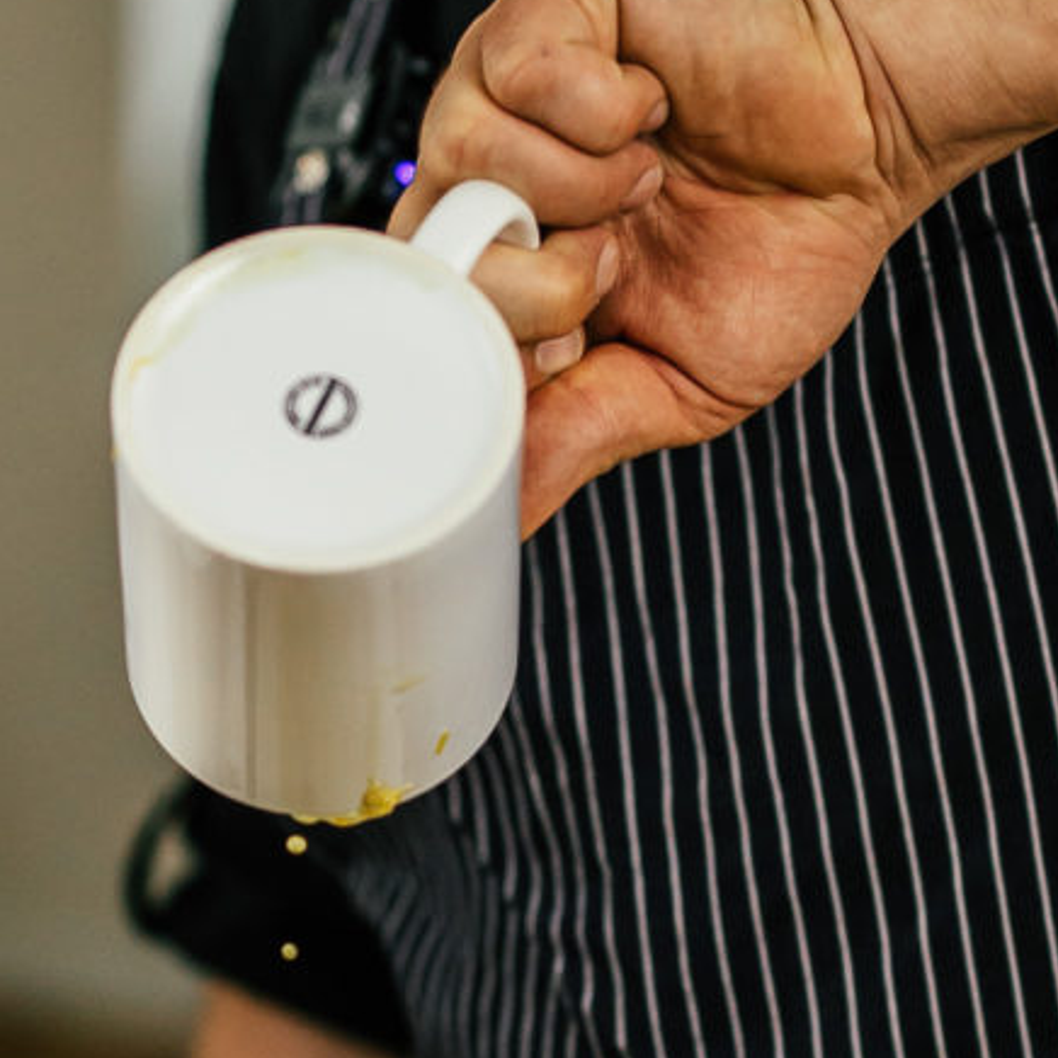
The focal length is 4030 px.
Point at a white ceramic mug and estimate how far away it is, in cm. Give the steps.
Position in the image: (326, 505)
Edge pixels: (294, 814), (350, 229)
Size in the image = √((350 - 294)² + (814 - 229)²) = 588 px
Physical size ≈ 11.0 cm
Depth = focal length · physical size / size in the image = 4030 · 11.0 / 588 = 75.4 cm
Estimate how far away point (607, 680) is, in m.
1.060
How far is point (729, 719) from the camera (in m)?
1.044
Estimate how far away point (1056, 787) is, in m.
1.009
